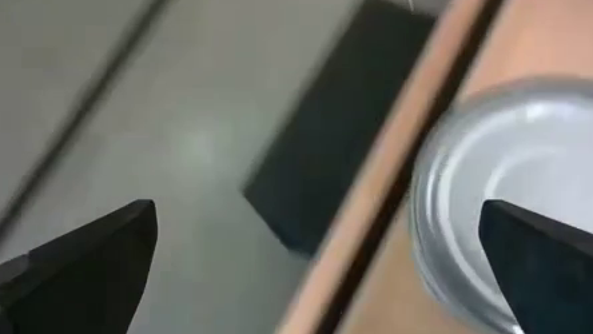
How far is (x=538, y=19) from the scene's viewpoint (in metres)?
0.22

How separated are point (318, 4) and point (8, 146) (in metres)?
1.17

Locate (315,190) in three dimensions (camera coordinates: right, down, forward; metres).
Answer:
(0.032, 0.039, 0.739)

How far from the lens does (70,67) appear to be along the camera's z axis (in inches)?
59.47

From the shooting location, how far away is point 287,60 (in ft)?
4.40

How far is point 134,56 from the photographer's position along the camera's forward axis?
57.62 inches

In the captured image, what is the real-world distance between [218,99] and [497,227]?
1307 mm

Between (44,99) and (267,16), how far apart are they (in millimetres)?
848

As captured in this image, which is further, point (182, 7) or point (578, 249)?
point (182, 7)

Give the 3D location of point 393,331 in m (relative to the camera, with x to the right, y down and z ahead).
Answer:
(0.042, 0.071, 0.193)

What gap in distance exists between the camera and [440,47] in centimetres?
22.9

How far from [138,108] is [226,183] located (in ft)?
1.38

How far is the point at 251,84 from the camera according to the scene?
1344mm

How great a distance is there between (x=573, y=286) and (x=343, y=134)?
0.68 metres

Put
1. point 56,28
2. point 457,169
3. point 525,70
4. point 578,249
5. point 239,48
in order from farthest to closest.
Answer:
point 56,28 > point 239,48 > point 525,70 > point 457,169 > point 578,249

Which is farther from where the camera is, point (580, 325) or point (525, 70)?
point (525, 70)

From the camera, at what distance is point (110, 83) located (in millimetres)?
1454

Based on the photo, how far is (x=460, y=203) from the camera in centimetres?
14.1

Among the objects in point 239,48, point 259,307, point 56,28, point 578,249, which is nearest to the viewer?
point 578,249

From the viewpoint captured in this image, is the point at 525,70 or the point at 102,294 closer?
the point at 102,294

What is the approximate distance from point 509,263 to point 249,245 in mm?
1147

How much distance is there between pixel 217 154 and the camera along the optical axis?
1.31 meters

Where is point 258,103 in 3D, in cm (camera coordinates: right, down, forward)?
(-11.8, -19.6, 132.0)
